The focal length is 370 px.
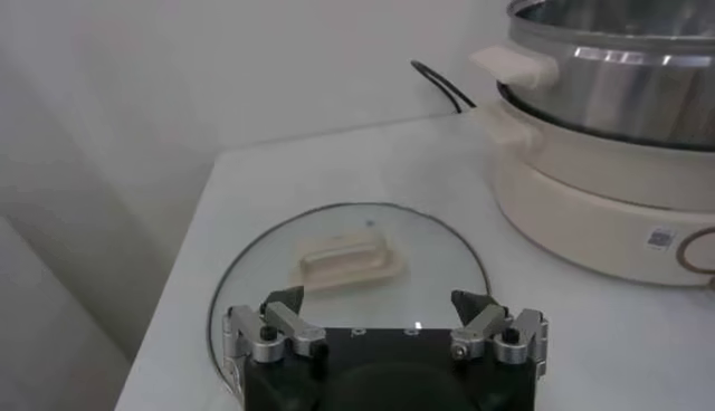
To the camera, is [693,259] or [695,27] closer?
[693,259]

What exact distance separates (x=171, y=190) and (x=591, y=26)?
66.5cm

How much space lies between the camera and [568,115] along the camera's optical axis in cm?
29.6

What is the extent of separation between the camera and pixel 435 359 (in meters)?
0.145

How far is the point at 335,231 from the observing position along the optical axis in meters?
0.429

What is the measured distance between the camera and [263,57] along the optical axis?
22.04 inches

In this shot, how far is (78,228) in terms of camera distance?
664 mm

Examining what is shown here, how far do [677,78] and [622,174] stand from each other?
0.247 ft

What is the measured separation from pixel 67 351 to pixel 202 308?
38.2 centimetres

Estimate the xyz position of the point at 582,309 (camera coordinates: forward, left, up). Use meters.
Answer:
(0.318, -0.196, -0.085)

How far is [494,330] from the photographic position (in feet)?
0.528

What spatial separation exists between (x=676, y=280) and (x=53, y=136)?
81.4cm

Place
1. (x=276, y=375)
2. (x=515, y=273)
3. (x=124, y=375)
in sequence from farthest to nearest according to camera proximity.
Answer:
(x=124, y=375) → (x=515, y=273) → (x=276, y=375)

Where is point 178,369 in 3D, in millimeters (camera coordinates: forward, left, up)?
(308, 151, -132)

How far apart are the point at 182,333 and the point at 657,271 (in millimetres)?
426

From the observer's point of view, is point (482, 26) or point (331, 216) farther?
point (482, 26)

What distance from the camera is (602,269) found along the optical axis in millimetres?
337

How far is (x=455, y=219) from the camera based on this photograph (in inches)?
17.03

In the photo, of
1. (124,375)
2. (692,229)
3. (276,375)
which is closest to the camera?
(276,375)

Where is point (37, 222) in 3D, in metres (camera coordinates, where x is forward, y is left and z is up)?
(0.643, 0.564, -0.020)

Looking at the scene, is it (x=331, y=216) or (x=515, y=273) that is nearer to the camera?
(x=515, y=273)

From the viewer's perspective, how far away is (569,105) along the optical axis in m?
0.291

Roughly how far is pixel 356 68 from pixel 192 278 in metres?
0.400
